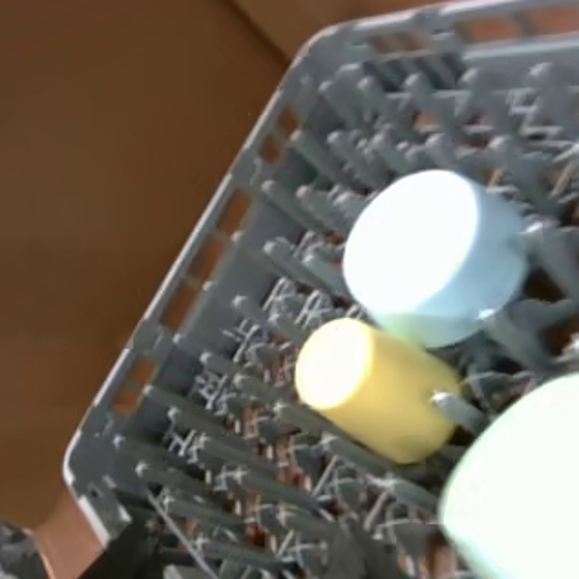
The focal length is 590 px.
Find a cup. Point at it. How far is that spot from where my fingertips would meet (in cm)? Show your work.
Where the fingertips would meet: pixel (243, 542), depth ≈ 9.5 cm
Cup: pixel (435, 254), depth ≈ 35.2 cm
Ahead = object depth − fingertip depth = 35.2 − 9.5 = 25.7 cm
Right of the fingertips ≈ 11.4 cm
Down from the fingertips ≈ -7.7 cm
Distance = √(ahead² + right² + down²) = √(25.7² + 11.4² + (-7.7)²) = 29.2 cm
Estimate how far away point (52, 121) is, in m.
0.60
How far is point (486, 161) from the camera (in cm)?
45.0
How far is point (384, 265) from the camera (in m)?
0.38
